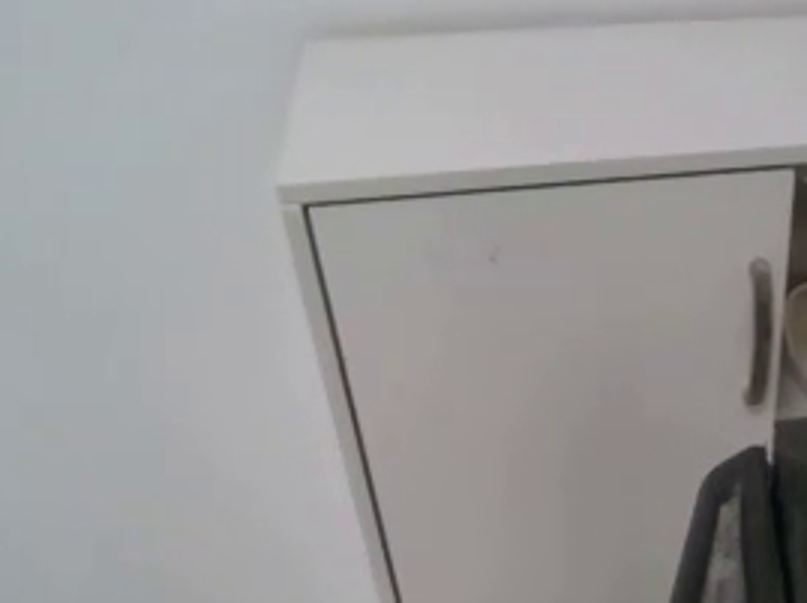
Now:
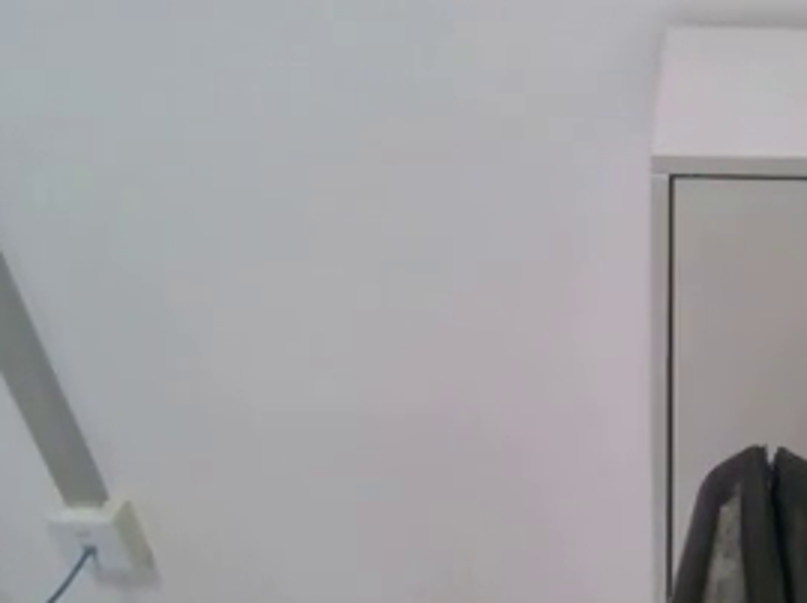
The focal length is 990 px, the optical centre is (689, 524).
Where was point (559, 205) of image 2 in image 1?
[224, 242]
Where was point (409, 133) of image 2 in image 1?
[29, 180]
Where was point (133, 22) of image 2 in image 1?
out of view
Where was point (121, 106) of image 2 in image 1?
out of view
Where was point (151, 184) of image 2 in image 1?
out of view
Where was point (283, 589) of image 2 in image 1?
out of view
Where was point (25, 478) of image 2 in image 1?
out of view
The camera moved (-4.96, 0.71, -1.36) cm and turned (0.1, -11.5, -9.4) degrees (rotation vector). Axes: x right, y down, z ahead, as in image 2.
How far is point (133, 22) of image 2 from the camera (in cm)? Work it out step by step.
Same point in image 1: out of view, so can't triangulate
Estimated depth ≈ 69.1 cm
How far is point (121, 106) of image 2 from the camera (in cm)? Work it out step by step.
Same point in image 1: out of view, so can't triangulate
Estimated depth ≈ 72.8 cm
